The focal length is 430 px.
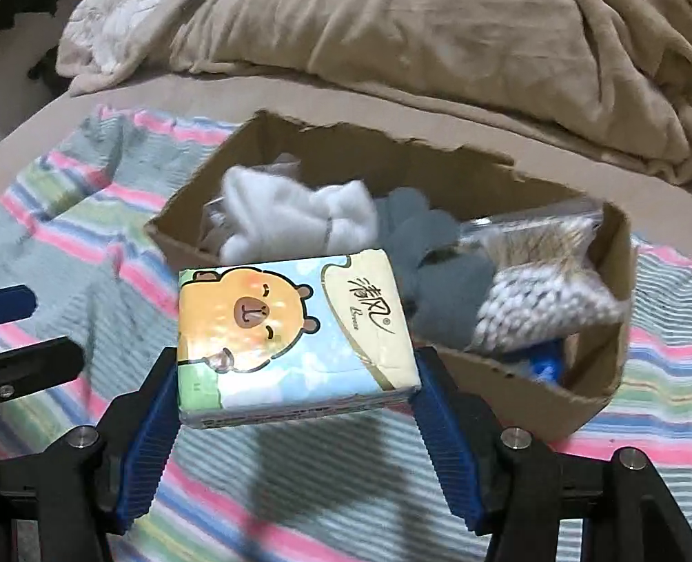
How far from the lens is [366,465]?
199mm

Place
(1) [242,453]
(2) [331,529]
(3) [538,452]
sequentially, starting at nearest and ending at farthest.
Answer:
(3) [538,452]
(2) [331,529]
(1) [242,453]

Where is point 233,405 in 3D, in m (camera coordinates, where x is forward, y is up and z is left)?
(0.100, -0.032, 0.027)

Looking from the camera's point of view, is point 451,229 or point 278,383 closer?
point 278,383

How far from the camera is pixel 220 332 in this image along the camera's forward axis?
110 mm

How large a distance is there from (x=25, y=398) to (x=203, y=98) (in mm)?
428

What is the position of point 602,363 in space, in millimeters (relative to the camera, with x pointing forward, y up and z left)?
(174, -42, -123)

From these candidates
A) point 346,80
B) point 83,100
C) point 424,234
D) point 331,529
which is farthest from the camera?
point 83,100

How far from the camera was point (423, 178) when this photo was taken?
0.259 m

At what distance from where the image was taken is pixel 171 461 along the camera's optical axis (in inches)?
8.42

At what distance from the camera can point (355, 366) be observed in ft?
0.360

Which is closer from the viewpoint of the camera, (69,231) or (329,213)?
(329,213)

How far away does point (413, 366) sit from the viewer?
0.369 ft

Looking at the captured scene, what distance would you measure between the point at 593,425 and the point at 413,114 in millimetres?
358

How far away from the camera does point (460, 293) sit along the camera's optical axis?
7.95 inches

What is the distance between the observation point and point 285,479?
0.649 ft

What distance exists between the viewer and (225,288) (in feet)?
0.384

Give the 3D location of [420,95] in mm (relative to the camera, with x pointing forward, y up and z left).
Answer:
(439, 206, -87)

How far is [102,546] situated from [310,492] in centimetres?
15.7

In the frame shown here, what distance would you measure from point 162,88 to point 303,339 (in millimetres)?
569

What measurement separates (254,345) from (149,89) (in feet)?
1.906

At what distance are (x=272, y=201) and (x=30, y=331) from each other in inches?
9.75

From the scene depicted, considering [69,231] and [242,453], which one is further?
[69,231]
